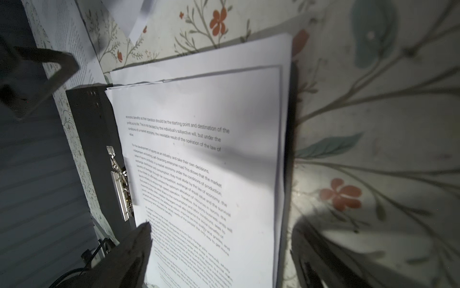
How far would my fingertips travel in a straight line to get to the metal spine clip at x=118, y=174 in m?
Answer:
0.186 meters.
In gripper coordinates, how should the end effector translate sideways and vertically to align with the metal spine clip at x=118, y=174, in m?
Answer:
Left: 0.137 meters, down: 0.049 meters.
